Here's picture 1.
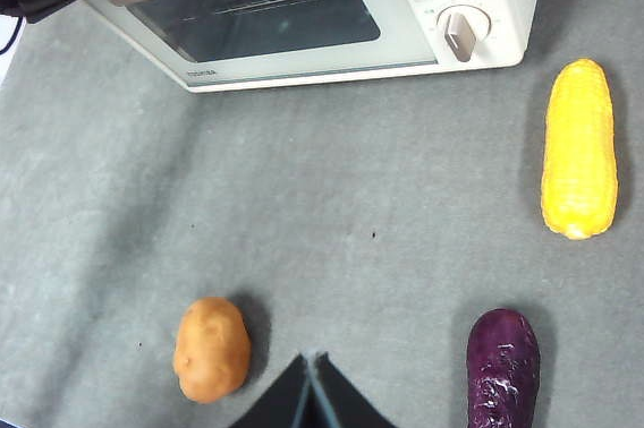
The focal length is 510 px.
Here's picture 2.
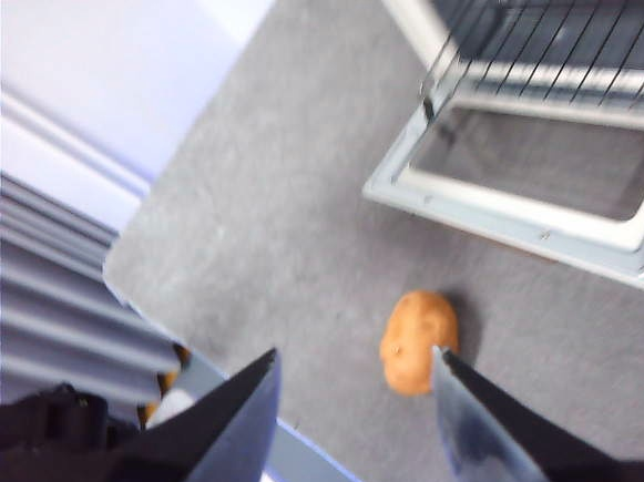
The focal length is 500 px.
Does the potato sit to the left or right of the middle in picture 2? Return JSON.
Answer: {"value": "right"}
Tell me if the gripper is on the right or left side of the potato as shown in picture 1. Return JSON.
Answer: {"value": "right"}
